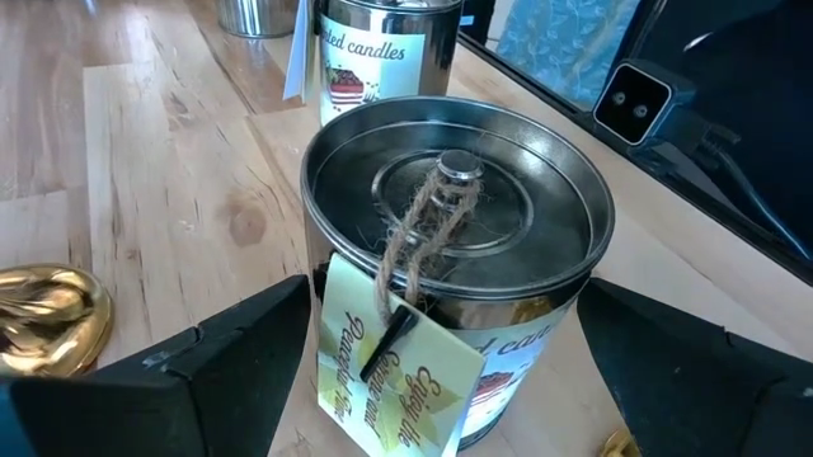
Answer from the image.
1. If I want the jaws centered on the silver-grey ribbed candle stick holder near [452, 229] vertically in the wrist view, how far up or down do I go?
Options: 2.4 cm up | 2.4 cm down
2.4 cm up
